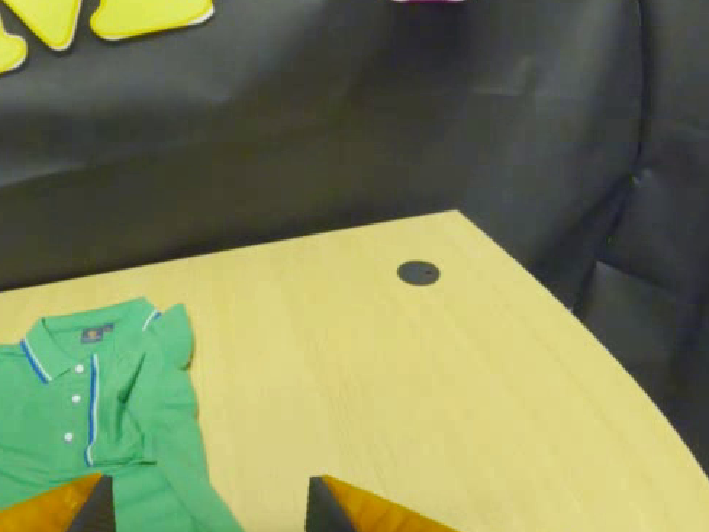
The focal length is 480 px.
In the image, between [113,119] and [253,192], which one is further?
[253,192]

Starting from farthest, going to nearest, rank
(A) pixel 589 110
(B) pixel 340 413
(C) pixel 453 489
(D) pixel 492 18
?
(A) pixel 589 110 > (D) pixel 492 18 > (B) pixel 340 413 > (C) pixel 453 489

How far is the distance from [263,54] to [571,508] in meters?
0.612

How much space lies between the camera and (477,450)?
35.6 centimetres

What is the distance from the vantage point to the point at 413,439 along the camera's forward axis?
36.7cm

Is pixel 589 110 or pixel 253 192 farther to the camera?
pixel 589 110

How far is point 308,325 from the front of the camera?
1.646 feet

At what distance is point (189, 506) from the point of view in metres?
0.289

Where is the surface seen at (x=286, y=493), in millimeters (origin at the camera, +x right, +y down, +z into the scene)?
(-41, 196, 314)

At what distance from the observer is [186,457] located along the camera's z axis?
0.331m

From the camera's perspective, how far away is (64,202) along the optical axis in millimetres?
520

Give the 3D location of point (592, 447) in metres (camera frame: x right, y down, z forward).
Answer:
(0.228, 0.172, 0.350)

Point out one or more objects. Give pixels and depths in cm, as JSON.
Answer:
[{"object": "green polo shirt", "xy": [38, 429], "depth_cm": 32.8}, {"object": "wooden table", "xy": [442, 400], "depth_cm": 40.6}]

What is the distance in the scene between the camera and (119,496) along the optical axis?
0.950ft

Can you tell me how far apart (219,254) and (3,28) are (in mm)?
468

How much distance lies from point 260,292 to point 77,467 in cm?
31.7

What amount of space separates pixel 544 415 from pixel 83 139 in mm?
616

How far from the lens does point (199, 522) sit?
0.279 metres
